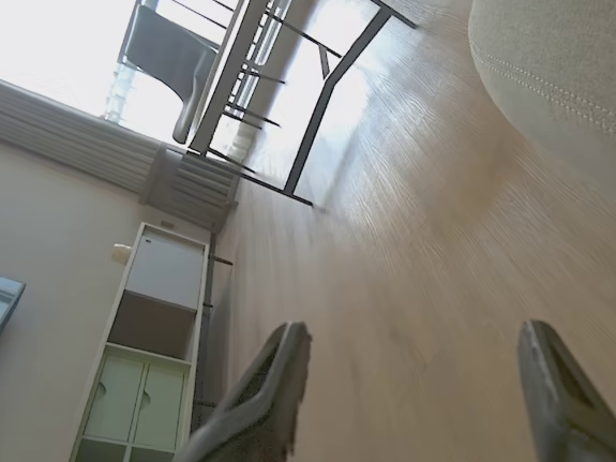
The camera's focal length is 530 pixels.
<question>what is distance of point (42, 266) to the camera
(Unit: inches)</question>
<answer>114.5 inches</answer>
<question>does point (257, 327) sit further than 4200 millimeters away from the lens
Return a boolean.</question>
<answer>False</answer>
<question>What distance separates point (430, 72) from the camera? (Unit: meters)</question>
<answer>1.348 meters</answer>
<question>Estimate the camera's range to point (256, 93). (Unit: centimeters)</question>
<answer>340.5 centimeters</answer>
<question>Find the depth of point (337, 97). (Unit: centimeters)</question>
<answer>212.3 centimeters</answer>
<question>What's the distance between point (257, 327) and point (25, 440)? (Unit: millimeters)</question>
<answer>910 millimeters</answer>
